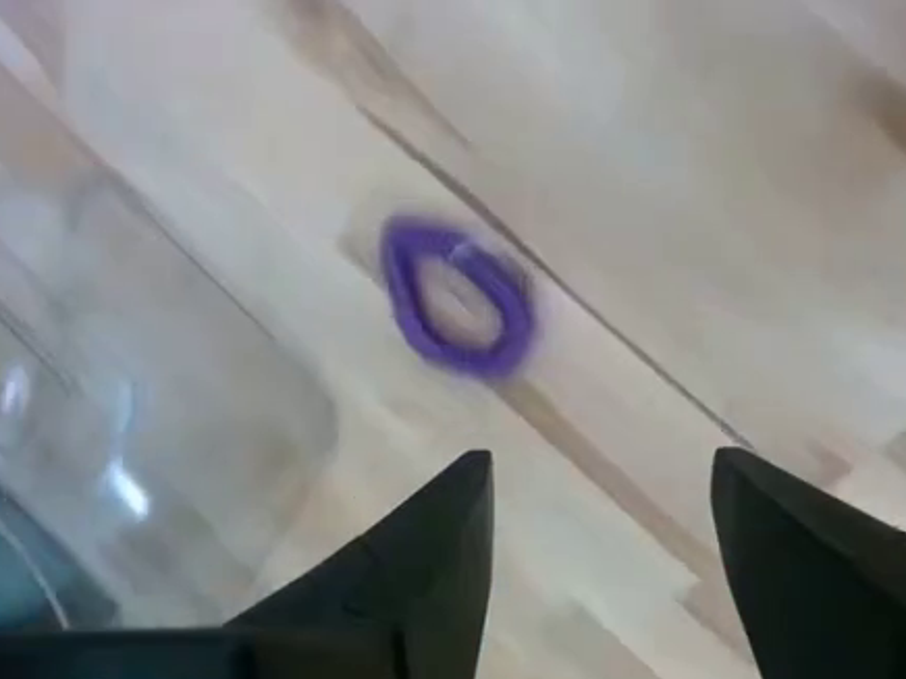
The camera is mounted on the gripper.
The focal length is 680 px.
Input: is the purple keychain at [454, 295] more right than the gripper fingers
A. No
B. Yes
Output: A
Input: What advance is still needed to bring the fingertips level with the purple keychain at [454, 295]?
A. 6.5 inches
B. 1.7 inches
C. 2.6 inches
D. 4.1 inches
Output: D
